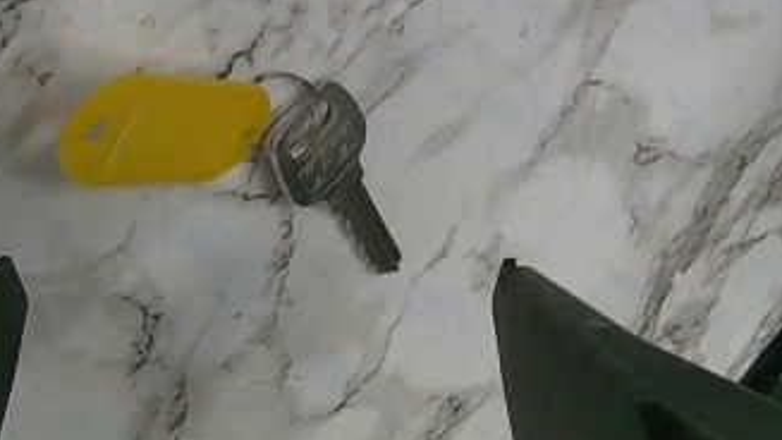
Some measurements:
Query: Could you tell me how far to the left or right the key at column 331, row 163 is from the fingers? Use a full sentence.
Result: The off-center distance of the key at column 331, row 163 from the gripper centerline is 1.4 centimeters to the right.
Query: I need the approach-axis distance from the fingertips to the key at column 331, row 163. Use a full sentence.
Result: Projected onto the approach axis, the distance from the fingertips to the key at column 331, row 163 comes to 4.9 centimeters.
